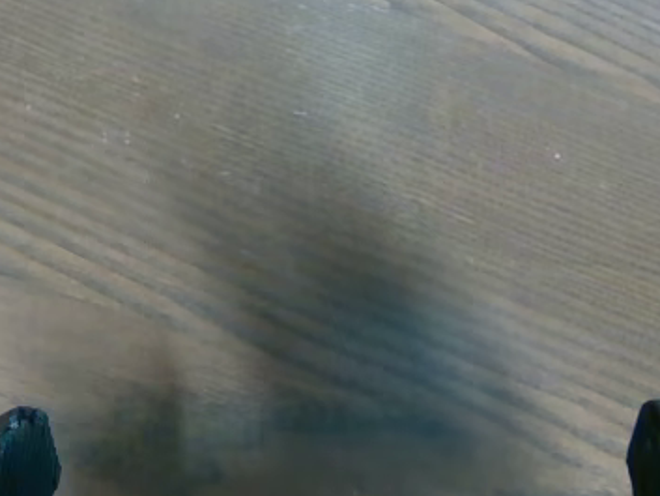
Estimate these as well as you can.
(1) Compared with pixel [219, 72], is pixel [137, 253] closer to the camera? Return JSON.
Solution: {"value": true}
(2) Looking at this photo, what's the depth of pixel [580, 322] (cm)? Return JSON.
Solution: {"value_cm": 22.2}
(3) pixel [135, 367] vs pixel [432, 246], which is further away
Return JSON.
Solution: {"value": "pixel [432, 246]"}
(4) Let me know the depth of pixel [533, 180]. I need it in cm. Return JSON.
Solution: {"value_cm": 24.9}
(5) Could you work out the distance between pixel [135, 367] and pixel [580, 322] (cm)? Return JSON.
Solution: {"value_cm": 15.5}
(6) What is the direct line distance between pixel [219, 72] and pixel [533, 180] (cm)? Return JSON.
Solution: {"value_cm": 13.6}
